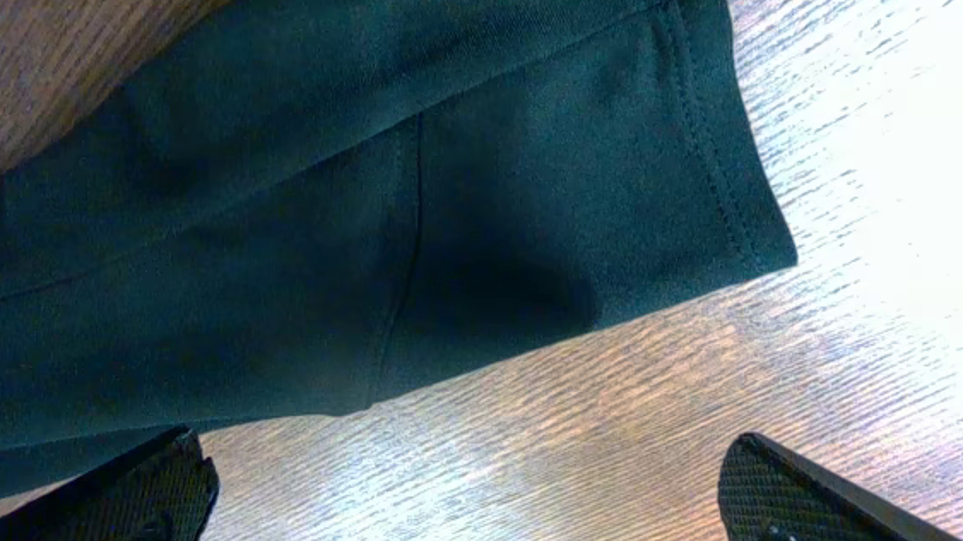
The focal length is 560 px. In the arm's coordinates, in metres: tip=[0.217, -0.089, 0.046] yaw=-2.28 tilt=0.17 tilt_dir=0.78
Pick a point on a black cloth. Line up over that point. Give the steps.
Black cloth: at (419, 173)
Spot straight below the gripper: (500, 310)
Error right in the picture ≈ -0.021 m
Error up in the picture ≈ 0.035 m
Picture right, in the arm's axes = (cos(yaw), sin(yaw)) = (cos(-2.28), sin(-2.28)) = (-0.651, -0.759)
Picture up, in the arm's axes = (-sin(yaw), cos(yaw)) = (0.759, -0.651)
Move = error right · picture right + error up · picture up = -0.021 · (-0.651, -0.759) + 0.035 · (0.759, -0.651) = (0.040, -0.007) m
New position = tip + move = (0.217, -0.089) + (0.040, -0.007) = (0.257, -0.096) m
Distance to move = √(0.040² + (-0.007)²) = 0.041 m
Already lined up (within 0.02 m)? 0.041 ≥ 0.02, so no
